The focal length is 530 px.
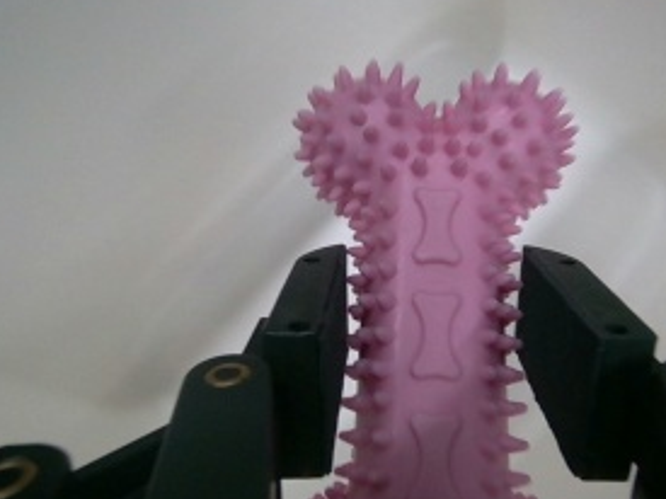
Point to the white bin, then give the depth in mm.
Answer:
(88,151), 169 mm

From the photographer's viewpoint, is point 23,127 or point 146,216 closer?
point 23,127

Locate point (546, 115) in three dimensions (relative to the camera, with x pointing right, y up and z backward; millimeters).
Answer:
(36, 23, -87)

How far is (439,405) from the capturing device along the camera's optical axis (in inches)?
2.93

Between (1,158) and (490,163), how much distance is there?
0.131 metres

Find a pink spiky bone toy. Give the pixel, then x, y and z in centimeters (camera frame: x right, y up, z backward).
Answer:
(437, 211), at (1.7, 0.6, -8.3)

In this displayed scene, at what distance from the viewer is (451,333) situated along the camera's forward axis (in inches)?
3.04

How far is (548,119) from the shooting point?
8.7cm

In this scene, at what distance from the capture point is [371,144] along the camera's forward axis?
0.089 meters

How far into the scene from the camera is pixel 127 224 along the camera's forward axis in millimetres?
202

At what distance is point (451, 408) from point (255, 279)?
174mm

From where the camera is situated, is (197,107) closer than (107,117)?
No

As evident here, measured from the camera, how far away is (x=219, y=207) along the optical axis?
23.8 cm

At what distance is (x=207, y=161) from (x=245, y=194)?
0.106ft

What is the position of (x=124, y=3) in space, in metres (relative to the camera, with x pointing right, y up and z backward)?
(-0.055, 0.066, -0.147)

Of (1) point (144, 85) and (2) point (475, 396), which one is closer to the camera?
(2) point (475, 396)

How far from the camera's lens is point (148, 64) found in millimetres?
166

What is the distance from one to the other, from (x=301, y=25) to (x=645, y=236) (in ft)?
0.559

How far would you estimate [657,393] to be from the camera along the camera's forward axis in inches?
2.42
